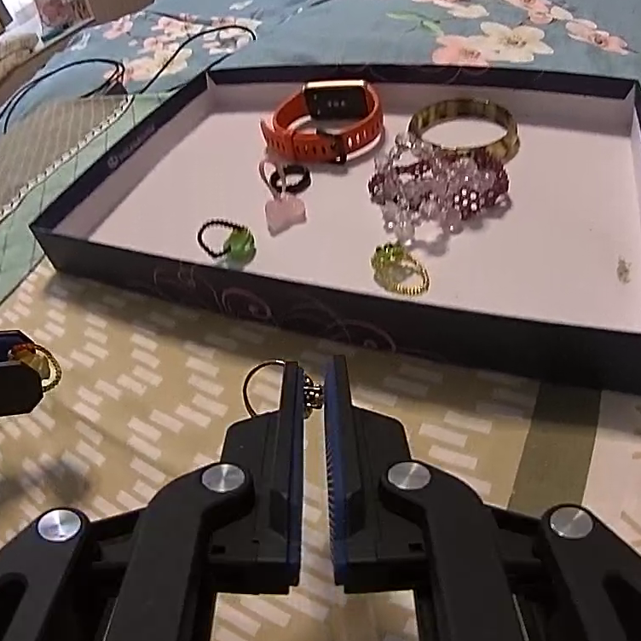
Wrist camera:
width of the orange watch at (327, 102)	7.3 cm
range to the orange watch at (327, 102)	32.3 cm
depth to the pink charm at (285, 210)	26.1 cm
